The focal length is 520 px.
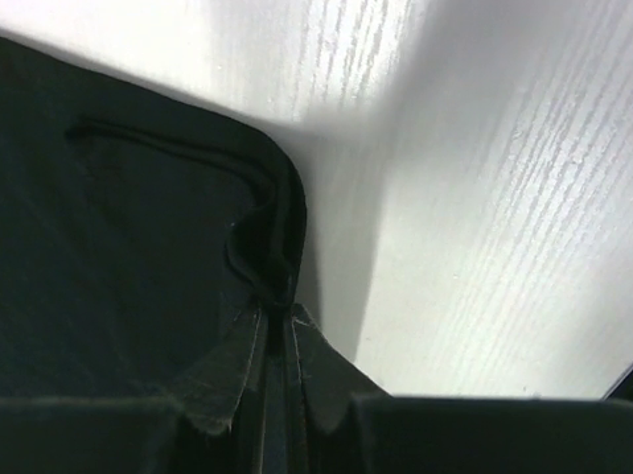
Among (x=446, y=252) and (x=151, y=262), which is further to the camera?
(x=151, y=262)

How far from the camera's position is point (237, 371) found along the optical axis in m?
0.089

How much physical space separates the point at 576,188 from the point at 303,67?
8.5 cm

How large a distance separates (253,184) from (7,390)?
28.8 centimetres

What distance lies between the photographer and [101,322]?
10.09 inches

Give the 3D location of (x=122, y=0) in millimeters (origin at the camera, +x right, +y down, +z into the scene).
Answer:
(-60, -73, 158)

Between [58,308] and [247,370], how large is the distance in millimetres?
213

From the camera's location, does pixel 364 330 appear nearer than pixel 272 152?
No

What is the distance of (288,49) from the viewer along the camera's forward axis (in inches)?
5.96

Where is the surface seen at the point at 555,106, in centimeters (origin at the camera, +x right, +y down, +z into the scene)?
(6.2, -3.4, 13.9)

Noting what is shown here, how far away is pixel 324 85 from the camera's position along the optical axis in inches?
6.08

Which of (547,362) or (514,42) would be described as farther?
(547,362)

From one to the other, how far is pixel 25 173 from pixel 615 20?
0.707 ft

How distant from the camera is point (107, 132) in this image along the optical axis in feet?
0.608

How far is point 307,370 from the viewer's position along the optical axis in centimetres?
9.1

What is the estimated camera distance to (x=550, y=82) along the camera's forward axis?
0.445 ft

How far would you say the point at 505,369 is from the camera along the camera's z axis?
7.92 inches
